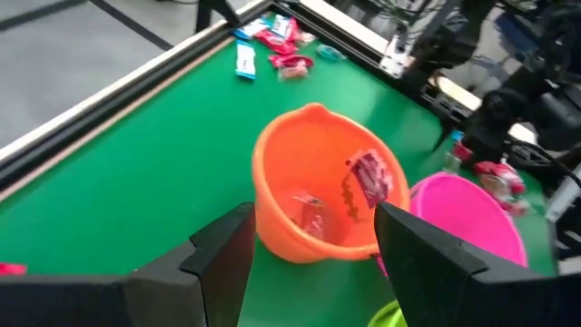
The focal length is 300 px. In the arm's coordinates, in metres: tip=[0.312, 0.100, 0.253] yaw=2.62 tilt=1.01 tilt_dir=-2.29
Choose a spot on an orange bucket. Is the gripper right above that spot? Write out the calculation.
Orange bucket: at (317, 196)
Where the gripper would land: (230, 324)
Gap right in the picture ≈ 0.096 m
Gap up in the picture ≈ 0.158 m
Picture right, in the arm's axes = (cos(yaw), sin(yaw)) = (cos(2.62), sin(2.62)) = (-0.867, 0.498)
Picture up, in the arm's axes = (-sin(yaw), cos(yaw)) = (-0.498, -0.867)
Move = gap right × picture right + gap up × picture up = 0.096 × (-0.867, 0.498) + 0.158 × (-0.498, -0.867) = (-0.162, -0.089) m
New position = tip + move = (0.312, 0.100) + (-0.162, -0.089) = (0.150, 0.011) m
Distance to move = √((-0.162)² + (-0.089)²) = 0.185 m
Lined up (within 0.02 m)? 0.185 ≥ 0.02, so no
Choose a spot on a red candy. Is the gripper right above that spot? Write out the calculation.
Red candy: at (371, 180)
Where the gripper would land: (230, 324)
Gap right in the picture ≈ 0.136 m
Gap up in the picture ≈ 0.145 m
Picture right, in the arm's axes = (cos(yaw), sin(yaw)) = (cos(2.62), sin(2.62)) = (-0.867, 0.498)
Picture up, in the arm's axes = (-sin(yaw), cos(yaw)) = (-0.498, -0.867)
Move = gap right × picture right + gap up × picture up = 0.136 × (-0.867, 0.498) + 0.145 × (-0.498, -0.867) = (-0.190, -0.058) m
New position = tip + move = (0.312, 0.100) + (-0.190, -0.058) = (0.122, 0.042) m
Distance to move = √((-0.190)² + (-0.058)²) = 0.199 m
Lined up (within 0.02 m)? 0.199 ≥ 0.02, so no
